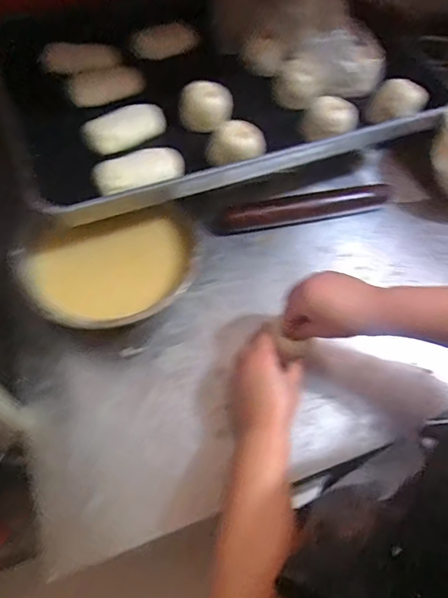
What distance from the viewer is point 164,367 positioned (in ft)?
1.82

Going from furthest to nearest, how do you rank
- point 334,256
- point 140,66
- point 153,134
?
point 140,66 → point 334,256 → point 153,134

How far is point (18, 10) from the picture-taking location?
0.78 meters

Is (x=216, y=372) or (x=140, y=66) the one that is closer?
(x=216, y=372)

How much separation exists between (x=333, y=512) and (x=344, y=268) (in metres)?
0.39

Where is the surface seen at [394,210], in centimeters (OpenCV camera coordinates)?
(27.4, -14.1, 70.3)

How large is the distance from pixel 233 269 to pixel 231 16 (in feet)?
1.42

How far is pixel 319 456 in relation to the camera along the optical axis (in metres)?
0.53

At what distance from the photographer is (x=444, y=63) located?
89.6 cm

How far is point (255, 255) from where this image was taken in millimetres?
652

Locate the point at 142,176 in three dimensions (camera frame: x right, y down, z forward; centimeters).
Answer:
(-10.0, -15.0, 53.7)

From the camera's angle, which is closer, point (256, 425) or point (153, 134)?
point (256, 425)

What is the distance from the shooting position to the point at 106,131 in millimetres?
580

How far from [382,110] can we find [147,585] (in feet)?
4.21

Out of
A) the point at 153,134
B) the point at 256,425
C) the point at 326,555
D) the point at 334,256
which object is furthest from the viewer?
the point at 334,256

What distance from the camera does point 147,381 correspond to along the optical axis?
533 millimetres

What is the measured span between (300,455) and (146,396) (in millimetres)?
198

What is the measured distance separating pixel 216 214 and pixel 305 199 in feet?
0.46

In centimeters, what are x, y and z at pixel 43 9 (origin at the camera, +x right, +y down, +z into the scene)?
(-32.3, -51.7, 78.4)

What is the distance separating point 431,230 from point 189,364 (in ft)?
1.45

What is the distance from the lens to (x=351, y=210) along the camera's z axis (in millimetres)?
688

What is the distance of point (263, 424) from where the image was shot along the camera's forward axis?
17.66 inches

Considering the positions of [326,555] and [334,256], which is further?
[334,256]
